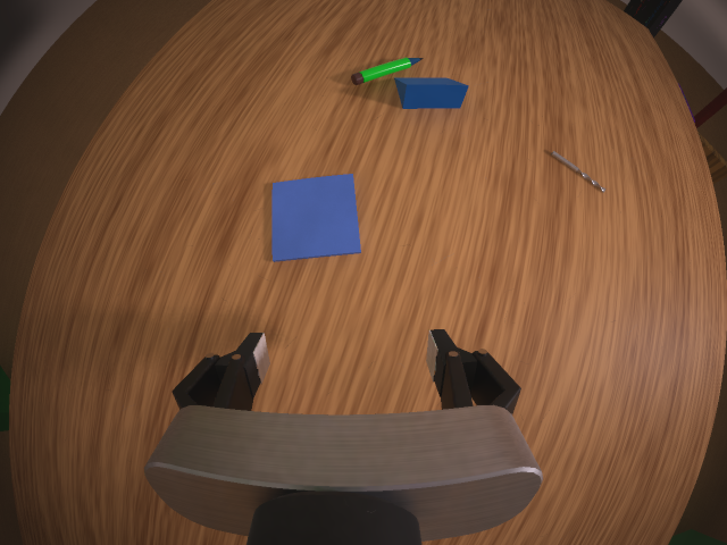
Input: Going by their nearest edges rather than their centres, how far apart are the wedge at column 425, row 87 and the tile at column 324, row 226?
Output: approx. 9.3 cm
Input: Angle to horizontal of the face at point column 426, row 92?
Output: approx. 90°
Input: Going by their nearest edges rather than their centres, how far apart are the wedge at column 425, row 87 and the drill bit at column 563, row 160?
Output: approx. 10.7 cm
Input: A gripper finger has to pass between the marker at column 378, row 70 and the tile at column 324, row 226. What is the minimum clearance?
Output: approx. 11.1 cm
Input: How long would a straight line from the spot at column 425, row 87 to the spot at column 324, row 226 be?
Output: approx. 15.9 cm
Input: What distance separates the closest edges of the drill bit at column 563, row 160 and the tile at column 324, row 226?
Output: approx. 20.7 cm
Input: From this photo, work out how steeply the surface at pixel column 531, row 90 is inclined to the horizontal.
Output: approx. 0°
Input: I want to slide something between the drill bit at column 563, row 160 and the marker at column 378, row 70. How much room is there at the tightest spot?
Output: approx. 17.4 cm
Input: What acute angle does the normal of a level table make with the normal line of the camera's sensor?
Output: approx. 13°
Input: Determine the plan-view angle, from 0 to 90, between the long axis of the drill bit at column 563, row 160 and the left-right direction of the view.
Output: approx. 30°
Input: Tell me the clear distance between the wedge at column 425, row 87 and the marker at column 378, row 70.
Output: approx. 0.6 cm
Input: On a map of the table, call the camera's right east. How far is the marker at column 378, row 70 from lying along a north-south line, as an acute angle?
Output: approx. 58°
